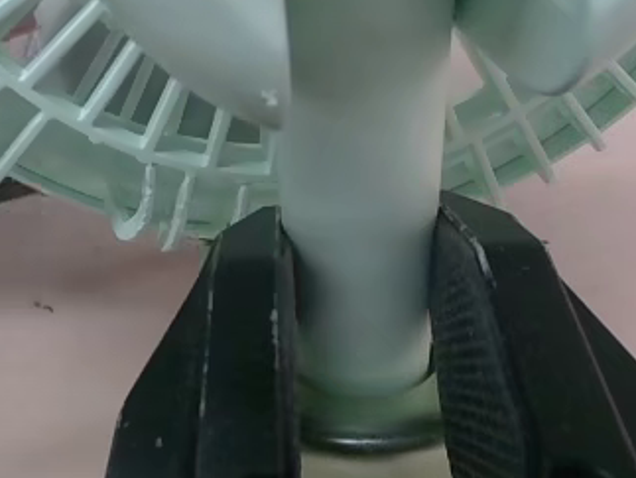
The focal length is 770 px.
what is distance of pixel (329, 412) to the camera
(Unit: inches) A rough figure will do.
about 4 in

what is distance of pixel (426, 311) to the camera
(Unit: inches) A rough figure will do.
about 4 in

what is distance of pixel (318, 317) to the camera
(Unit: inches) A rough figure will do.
about 3 in

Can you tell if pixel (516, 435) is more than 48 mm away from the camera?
yes

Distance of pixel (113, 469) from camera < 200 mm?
yes

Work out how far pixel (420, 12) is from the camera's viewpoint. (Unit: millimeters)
about 65 mm

